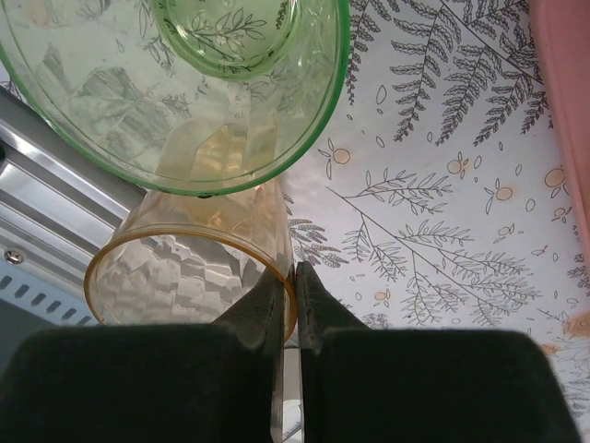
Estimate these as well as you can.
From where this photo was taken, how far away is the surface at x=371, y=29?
14.1 centimetres, roughly.
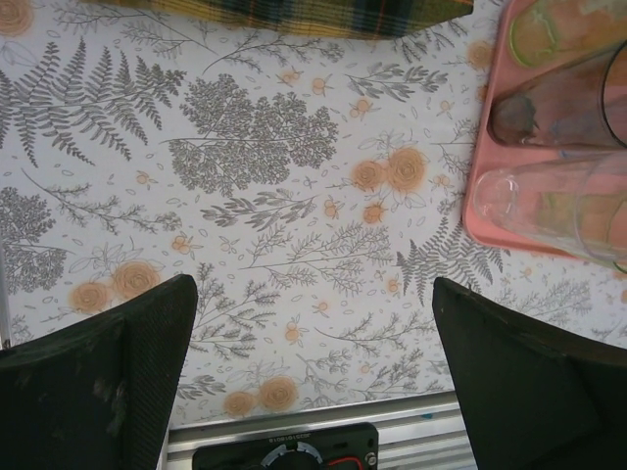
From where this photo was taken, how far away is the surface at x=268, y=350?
38.9 centimetres, roughly.
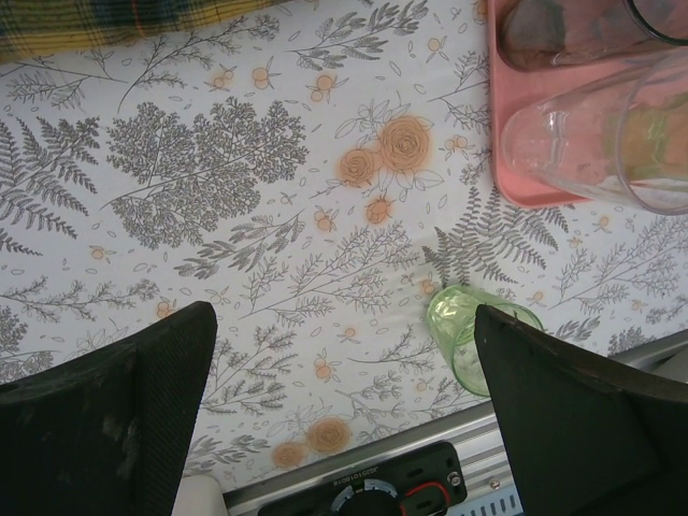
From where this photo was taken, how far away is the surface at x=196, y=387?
13.0 centimetres, roughly.
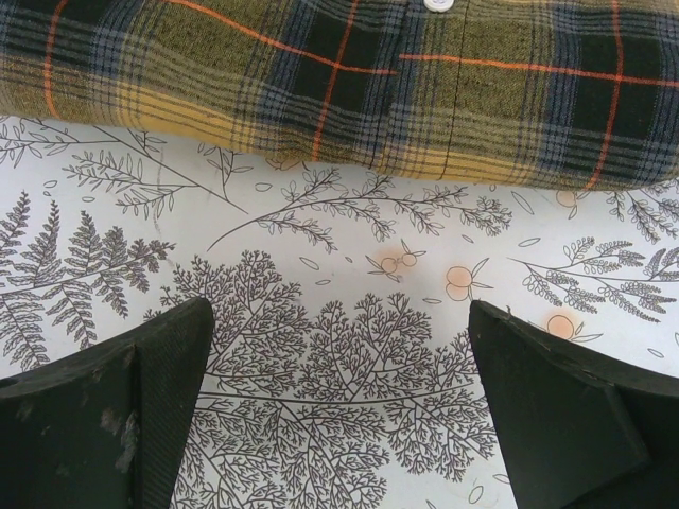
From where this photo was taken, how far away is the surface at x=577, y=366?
8.5 centimetres, roughly.
